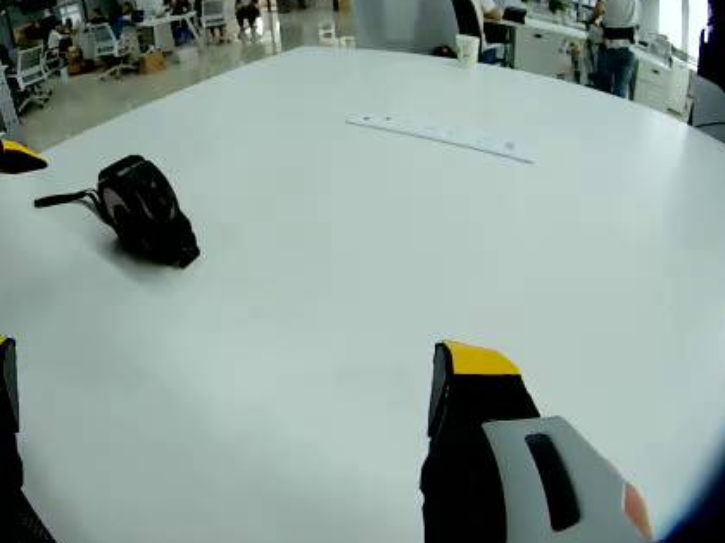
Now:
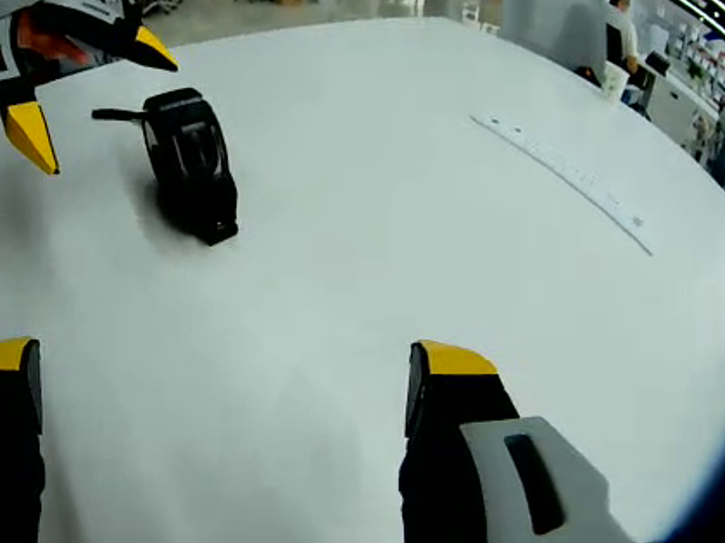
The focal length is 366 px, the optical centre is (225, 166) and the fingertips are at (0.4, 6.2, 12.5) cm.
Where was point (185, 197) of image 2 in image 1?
[154, 236]
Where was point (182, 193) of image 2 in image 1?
[151, 234]
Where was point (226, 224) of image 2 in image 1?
[190, 247]
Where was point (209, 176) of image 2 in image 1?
[168, 217]
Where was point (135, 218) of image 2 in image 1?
[113, 267]
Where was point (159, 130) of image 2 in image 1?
[122, 190]
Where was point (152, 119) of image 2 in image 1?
[113, 184]
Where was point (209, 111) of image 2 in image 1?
[154, 167]
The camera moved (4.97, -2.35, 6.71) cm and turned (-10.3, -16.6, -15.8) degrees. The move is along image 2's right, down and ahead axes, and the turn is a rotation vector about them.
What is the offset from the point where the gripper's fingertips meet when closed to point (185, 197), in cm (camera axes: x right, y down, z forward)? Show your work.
Match in image 1: (154, 236)
Lens distortion: small
Corrected for the turn = (154, 236) rotated by (10.3, 16.6, 15.8) degrees = (253, 162)
Parallax in x = 253 - 185 = 68 px
Pixels from centre = 253 - 225 = 28 px
Depth = (focal length · move right - pixels from centre · move ahead) / parallax = (366 · 4.97 - 28 · 6.71) / 68 = (1819.02 - 187.88) / 68 = 1631.14 / 68 = 24.0 cm
Right of the camera = (x - centre x) · depth / focal length = (185 - 225) · 24.0 / 366 = -2.6 cm
Down from the camera = (y - centre y) · depth / focal length = (197 - 166) · 24.0 / 366 = 2.0 cm
From the fingertips = (right, down, depth) - fingertips = (-2.6, 2.0, 24.0) - (0.4, 6.2, 12.5) = (-3.0, -4.2, 11.5) cm
Is that point where the fingertips would close? no
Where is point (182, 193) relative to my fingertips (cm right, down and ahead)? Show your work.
Match in image 1: (151, 234)
Lens distortion: small
Corrected for the turn = (151, 234) rotated by (10.3, 16.6, 15.8) degrees = (251, 160)
Parallax in x = 251 - 182 = 69 px
Pixels from centre = 251 - 225 = 26 px
Depth = (focal length · move right - pixels from centre · move ahead) / parallax = (366 · 4.97 - 26 · 6.71) / 69 = (1819.02 - 174.46) / 69 = 1644.56 / 69 = 23.8 cm
Right of the camera = (x - centre x) · depth / focal length = (182 - 225) · 23.8 / 366 = -2.8 cm
Down from the camera = (y - centre y) · depth / focal length = (193 - 166) · 23.8 / 366 = 1.8 cm
From the fingertips = (right, down, depth) - fingertips = (-2.8, 1.8, 23.8) - (0.4, 6.2, 12.5) = (-3.2, -4.4, 11.3) cm
Is that point where the fingertips would close? no
